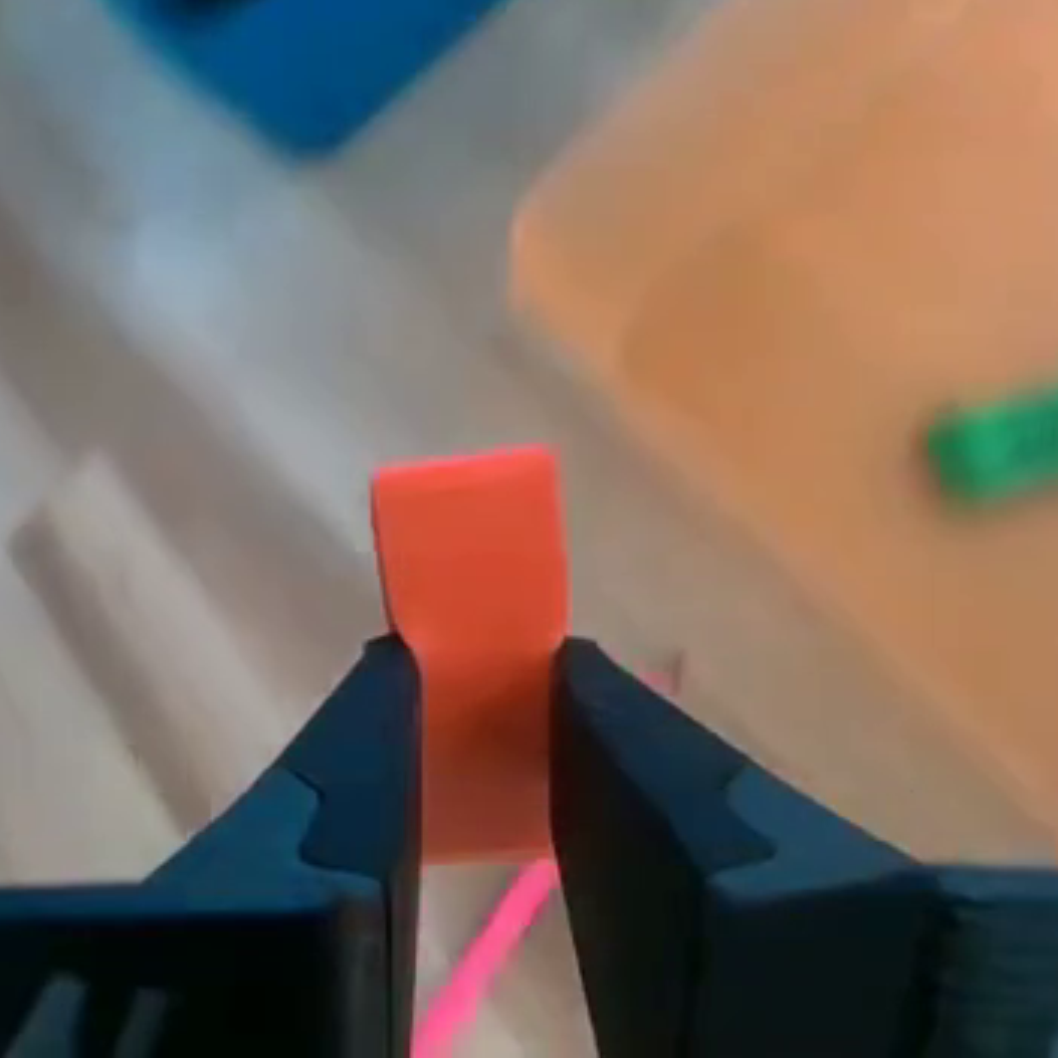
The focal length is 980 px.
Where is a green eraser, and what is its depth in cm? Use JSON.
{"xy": [1014, 444], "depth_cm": 21.0}
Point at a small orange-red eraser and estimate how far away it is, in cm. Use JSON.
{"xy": [471, 544], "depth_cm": 10.0}
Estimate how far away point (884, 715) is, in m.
0.218
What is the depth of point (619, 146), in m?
0.268
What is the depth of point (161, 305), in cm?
30.8
